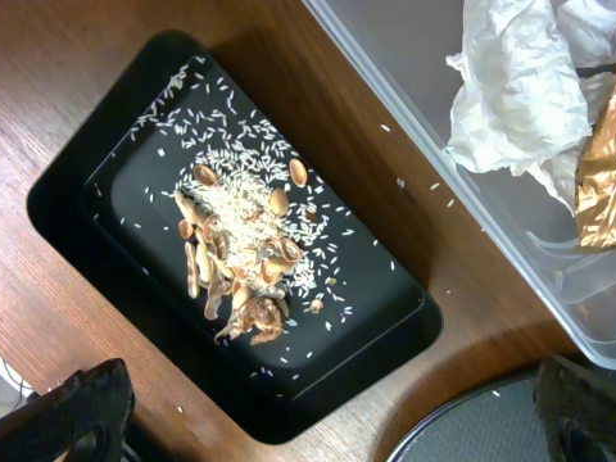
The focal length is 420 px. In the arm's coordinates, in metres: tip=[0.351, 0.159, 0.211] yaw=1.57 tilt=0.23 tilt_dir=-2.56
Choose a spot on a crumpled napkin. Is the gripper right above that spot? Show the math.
Crumpled napkin: at (516, 89)
Going straight down, the gripper lands at: (375, 200)
Gap right in the picture ≈ 0.078 m
Gap up in the picture ≈ 0.076 m
Picture right, in the arm's axes = (cos(yaw), sin(yaw)) = (cos(1.57), sin(1.57)) = (0.001, 1.000)
Picture up, in the arm's axes = (-sin(yaw), cos(yaw)) = (-1.000, 0.001)
Move = gap right · picture right + gap up · picture up = 0.078 · (0.001, 1.000) + 0.076 · (-1.000, 0.001) = (-0.076, 0.078) m
Goal = tip + move = (0.351, 0.159) + (-0.076, 0.078) = (0.275, 0.237) m
Distance to move = √((-0.076)² + 0.078²) = 0.109 m
Lined up (within 0.02 m)? 0.109 ≥ 0.02, so no
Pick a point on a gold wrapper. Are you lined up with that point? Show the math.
Gold wrapper: at (614, 153)
Going straight down, the gripper lands at: (375, 200)
Gap right in the picture ≈ 0.138 m
Gap up in the picture ≈ 0.041 m
Picture right, in the arm's axes = (cos(yaw), sin(yaw)) = (cos(1.57), sin(1.57)) = (0.001, 1.000)
Picture up, in the arm's axes = (-sin(yaw), cos(yaw)) = (-1.000, 0.001)
Move = gap right · picture right + gap up · picture up = 0.138 · (0.001, 1.000) + 0.041 · (-1.000, 0.001) = (-0.041, 0.138) m
Goal = tip + move = (0.351, 0.159) + (-0.041, 0.138) = (0.310, 0.297) m
Distance to move = √((-0.041)² + 0.138²) = 0.144 m
Lined up (within 0.02 m)? 0.144 ≥ 0.02, so no
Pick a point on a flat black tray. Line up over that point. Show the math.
Flat black tray: at (67, 193)
Going straight down, the gripper lands at: (375, 200)
Gap right in the picture ≈ -0.240 m
Gap up in the picture ≈ 0.000 m
Picture right, in the arm's axes = (cos(yaw), sin(yaw)) = (cos(1.57), sin(1.57)) = (0.001, 1.000)
Picture up, in the arm's axes = (-sin(yaw), cos(yaw)) = (-1.000, 0.001)
Move = gap right · picture right + gap up · picture up = -0.240 · (0.001, 1.000) + 0.000 · (-1.000, 0.001) = (0.000, -0.240) m
Goal = tip + move = (0.351, 0.159) + (0.000, -0.240) = (0.351, -0.081) m
Distance to move = √(0.000² + (-0.240)²) = 0.240 m
Lined up before the move (within 0.02 m)? 0.240 ≥ 0.02, so no
